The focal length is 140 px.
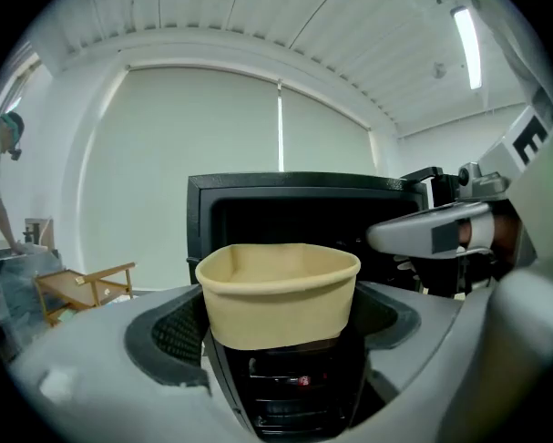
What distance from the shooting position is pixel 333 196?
157 mm

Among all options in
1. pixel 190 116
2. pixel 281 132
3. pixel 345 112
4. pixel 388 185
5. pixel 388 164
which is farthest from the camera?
pixel 388 164

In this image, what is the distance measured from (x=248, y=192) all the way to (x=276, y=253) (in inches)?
3.11

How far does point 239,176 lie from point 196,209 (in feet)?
0.224

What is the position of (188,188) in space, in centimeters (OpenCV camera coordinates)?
(-11.6, -4.3, 16.0)

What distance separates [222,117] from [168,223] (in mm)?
984

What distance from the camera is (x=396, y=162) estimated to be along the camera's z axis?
1990 millimetres

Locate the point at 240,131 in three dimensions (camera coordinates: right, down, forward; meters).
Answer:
(-0.317, -0.779, 1.047)

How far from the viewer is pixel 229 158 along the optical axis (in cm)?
102.1

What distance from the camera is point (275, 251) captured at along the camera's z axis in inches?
6.23

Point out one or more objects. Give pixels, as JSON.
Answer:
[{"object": "tan container", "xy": [281, 293]}]

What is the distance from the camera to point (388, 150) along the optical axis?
1854mm

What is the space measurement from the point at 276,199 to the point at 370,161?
99.84 inches

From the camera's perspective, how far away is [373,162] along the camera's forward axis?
197.0 centimetres

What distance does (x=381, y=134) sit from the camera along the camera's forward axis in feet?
5.850

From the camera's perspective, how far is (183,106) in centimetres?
82.7

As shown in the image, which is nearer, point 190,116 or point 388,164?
point 190,116

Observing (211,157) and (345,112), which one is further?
(345,112)
